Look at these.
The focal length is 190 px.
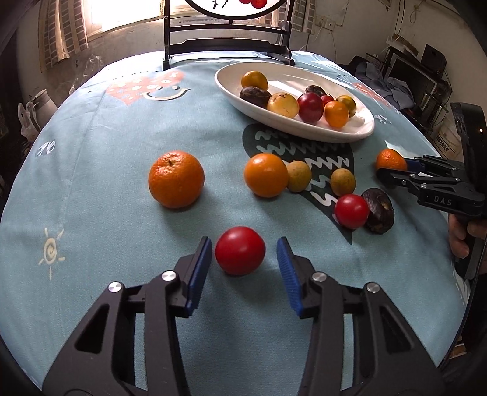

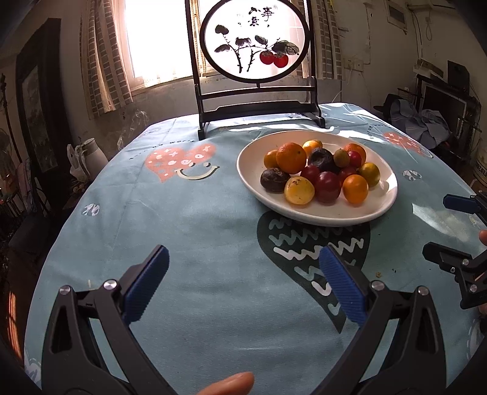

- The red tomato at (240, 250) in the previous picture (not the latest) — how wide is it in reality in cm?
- 3.1 cm
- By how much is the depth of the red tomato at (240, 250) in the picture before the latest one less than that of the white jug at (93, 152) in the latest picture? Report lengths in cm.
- 59.9 cm
